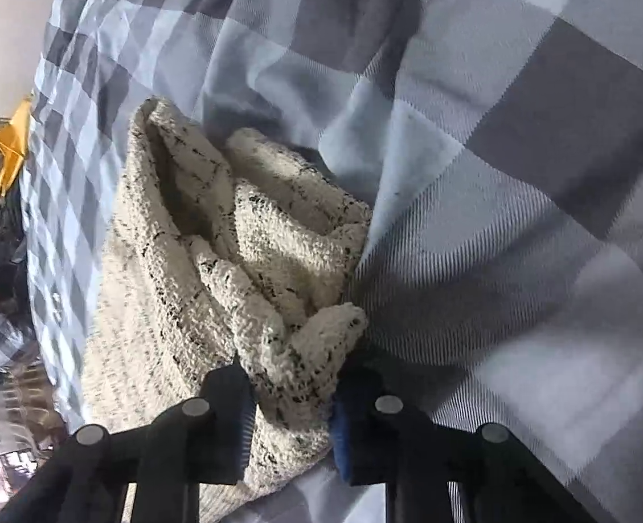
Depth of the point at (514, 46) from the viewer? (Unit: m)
about 0.068 m
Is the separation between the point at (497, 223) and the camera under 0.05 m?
nope
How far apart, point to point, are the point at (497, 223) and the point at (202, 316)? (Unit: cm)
about 9.4 cm
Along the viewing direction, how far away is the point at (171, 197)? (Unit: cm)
about 13.2 cm
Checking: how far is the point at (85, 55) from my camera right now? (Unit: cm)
about 28.4 cm
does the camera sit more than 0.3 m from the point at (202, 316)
nope
